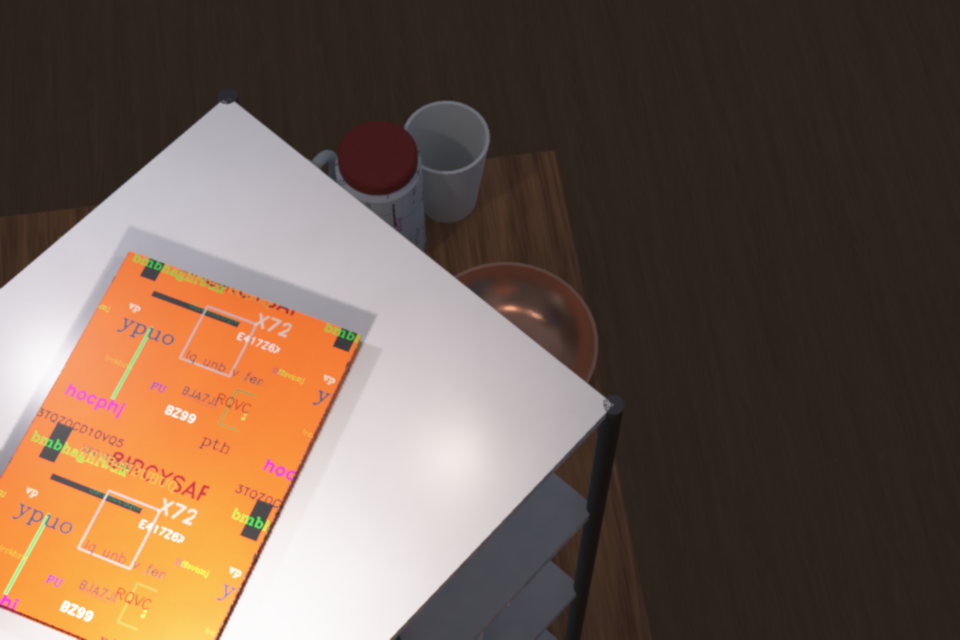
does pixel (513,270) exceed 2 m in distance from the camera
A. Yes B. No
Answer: B
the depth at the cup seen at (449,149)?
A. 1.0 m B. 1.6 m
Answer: B
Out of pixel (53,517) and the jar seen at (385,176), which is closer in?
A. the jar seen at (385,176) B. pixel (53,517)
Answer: B
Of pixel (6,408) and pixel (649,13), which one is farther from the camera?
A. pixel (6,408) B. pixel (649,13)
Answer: B
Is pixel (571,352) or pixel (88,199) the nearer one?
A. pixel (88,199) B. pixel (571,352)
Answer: B
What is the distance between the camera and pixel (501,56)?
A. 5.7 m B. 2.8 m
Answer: B
